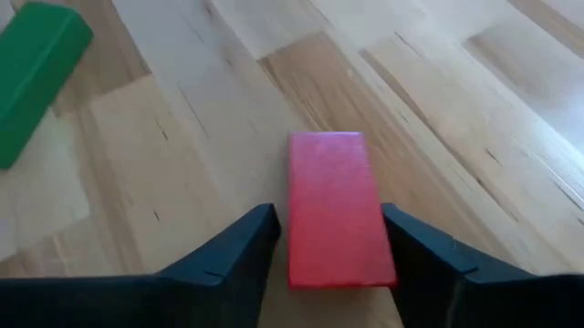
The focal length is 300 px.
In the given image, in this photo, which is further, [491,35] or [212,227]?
[491,35]

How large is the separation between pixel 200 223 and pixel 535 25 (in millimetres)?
175

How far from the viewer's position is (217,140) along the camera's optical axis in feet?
0.377

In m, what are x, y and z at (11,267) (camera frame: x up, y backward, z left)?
(-0.034, -0.097, 0.094)

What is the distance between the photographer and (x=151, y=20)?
13.7cm

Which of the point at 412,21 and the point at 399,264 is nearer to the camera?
the point at 399,264

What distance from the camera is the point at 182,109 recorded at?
0.120 metres

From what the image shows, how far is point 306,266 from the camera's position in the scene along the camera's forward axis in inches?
2.89

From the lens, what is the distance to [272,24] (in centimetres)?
13.7

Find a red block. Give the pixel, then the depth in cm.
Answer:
[336,210], 8.4 cm

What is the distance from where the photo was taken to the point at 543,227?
4.13 inches

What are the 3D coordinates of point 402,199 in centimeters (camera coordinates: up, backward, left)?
(-1.3, -10.8, -3.8)

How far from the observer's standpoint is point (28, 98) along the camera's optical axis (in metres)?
0.112

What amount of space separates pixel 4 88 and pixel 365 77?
140 mm

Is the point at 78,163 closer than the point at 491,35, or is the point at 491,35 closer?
the point at 78,163

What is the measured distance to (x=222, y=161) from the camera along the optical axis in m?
0.112

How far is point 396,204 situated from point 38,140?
0.451 feet
